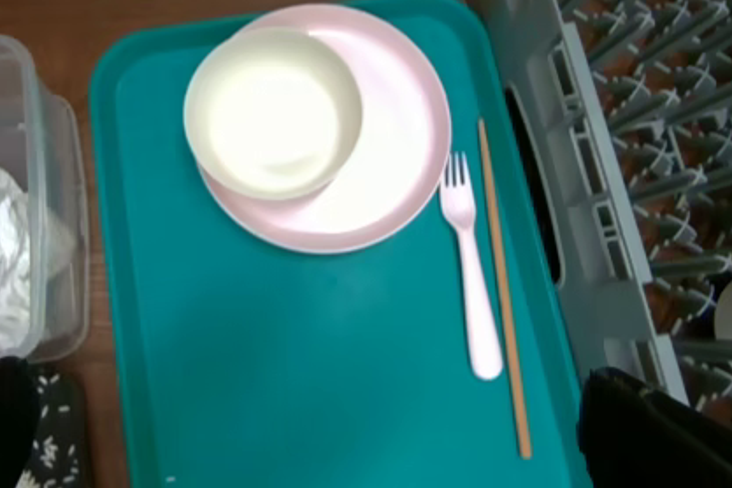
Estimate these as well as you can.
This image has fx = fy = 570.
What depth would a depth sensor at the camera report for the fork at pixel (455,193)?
416 millimetres
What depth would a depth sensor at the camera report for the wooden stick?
426 millimetres
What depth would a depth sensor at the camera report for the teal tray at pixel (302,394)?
389 millimetres
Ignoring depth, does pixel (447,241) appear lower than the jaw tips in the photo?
No
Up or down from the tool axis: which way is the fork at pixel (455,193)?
Down
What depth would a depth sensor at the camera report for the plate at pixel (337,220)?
410 millimetres
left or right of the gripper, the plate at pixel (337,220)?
Right
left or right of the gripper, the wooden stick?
Right
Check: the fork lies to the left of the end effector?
No
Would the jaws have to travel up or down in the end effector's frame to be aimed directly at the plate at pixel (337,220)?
Down
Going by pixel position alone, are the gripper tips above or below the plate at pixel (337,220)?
Below
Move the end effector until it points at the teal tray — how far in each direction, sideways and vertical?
Left by 5 millimetres, down by 226 millimetres
